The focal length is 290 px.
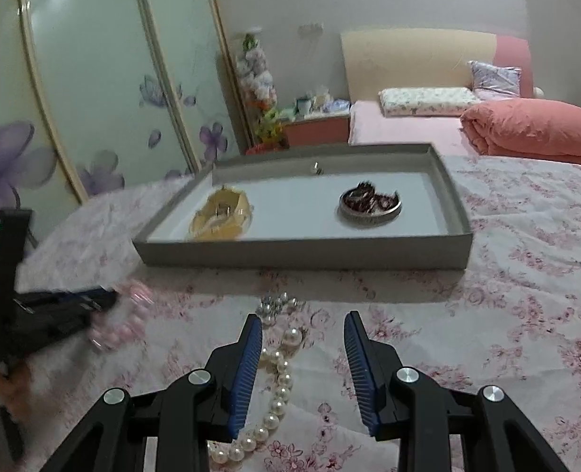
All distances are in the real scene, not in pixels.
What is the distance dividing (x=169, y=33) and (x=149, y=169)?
85.6 centimetres

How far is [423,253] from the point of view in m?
0.200

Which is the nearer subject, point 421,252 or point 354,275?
point 421,252

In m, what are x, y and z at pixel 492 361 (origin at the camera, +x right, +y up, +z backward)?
(0.123, -0.076, -0.134)

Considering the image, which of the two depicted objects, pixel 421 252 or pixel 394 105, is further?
pixel 394 105

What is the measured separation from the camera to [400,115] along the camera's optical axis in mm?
1549

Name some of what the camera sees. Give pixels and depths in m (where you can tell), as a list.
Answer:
- yellowish hair clip (221,218): 0.301 m
- pearl bracelet (276,395)
- shallow grey tray (304,253): 0.228 m
- floral pink bedspread (541,319): 0.141 m

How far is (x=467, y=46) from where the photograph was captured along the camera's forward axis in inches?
57.09

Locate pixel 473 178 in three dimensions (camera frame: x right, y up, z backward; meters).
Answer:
(0.226, 0.074, -0.307)

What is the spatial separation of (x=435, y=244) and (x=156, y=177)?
1.455 m

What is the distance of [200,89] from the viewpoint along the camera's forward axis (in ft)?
5.462

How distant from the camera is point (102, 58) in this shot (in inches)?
36.38

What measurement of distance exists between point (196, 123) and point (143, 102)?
46.0cm

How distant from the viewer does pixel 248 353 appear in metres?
0.095

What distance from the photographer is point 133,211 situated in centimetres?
44.9

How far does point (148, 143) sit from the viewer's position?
130.0cm

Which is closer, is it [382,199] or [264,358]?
[264,358]

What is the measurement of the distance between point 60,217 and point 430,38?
232.1 cm
